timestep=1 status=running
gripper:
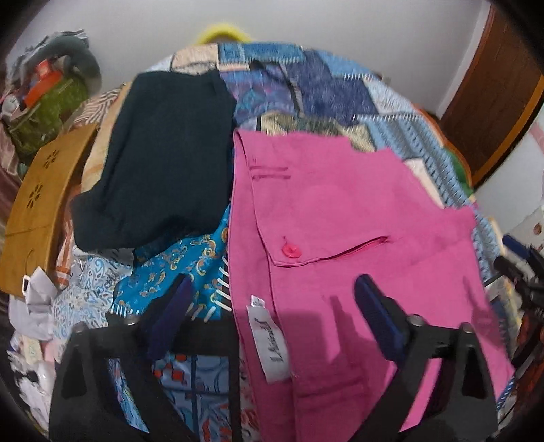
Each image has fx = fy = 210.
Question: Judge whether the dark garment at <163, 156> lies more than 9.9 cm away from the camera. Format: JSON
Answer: {"estimate": true}

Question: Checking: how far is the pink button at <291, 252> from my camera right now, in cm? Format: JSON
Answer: {"estimate_cm": 17.6}

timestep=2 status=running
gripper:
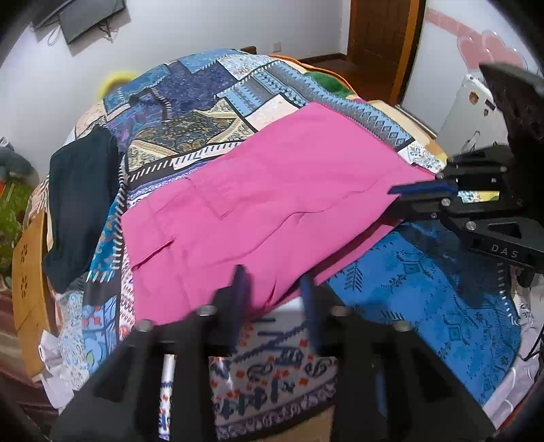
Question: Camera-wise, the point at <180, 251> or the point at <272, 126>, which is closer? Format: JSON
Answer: {"estimate": "point at <180, 251>"}

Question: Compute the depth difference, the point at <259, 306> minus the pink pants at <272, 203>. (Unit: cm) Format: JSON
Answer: {"estimate_cm": -6.8}

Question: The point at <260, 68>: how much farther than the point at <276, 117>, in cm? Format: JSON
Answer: {"estimate_cm": 7.4}

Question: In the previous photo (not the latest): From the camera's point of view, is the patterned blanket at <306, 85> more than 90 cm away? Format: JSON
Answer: {"estimate": false}

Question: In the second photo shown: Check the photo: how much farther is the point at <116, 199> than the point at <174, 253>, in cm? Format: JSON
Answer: {"estimate_cm": 7.5}

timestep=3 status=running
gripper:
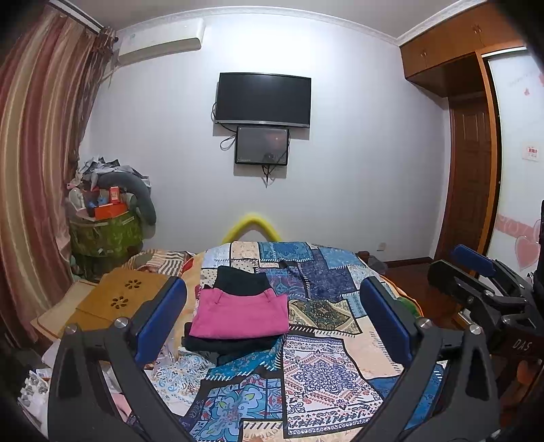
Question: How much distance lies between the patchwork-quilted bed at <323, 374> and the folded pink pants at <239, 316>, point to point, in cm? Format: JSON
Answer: {"estimate_cm": 25.7}

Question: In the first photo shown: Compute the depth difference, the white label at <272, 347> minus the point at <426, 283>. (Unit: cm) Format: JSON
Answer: {"estimate_cm": -5.9}

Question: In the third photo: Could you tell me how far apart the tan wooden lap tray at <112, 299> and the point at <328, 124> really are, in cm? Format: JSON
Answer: {"estimate_cm": 183.0}

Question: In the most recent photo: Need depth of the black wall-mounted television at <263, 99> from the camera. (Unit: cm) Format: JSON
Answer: {"estimate_cm": 141.7}

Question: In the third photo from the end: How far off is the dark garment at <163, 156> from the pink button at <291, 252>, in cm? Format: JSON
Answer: {"estimate_cm": 19.0}

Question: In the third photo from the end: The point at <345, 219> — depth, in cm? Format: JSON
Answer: {"estimate_cm": 21.5}

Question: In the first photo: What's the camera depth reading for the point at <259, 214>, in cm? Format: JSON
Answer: {"estimate_cm": 19.0}

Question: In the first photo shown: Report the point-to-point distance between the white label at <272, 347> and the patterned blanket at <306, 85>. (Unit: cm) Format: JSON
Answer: {"estimate_cm": 54.1}

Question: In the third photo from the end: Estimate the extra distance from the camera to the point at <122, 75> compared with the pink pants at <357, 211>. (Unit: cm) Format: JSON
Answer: {"estimate_cm": 63.9}

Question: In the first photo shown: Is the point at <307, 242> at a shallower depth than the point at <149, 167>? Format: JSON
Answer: {"estimate": true}

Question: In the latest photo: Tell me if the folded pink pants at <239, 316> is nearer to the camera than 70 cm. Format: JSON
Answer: {"estimate": true}

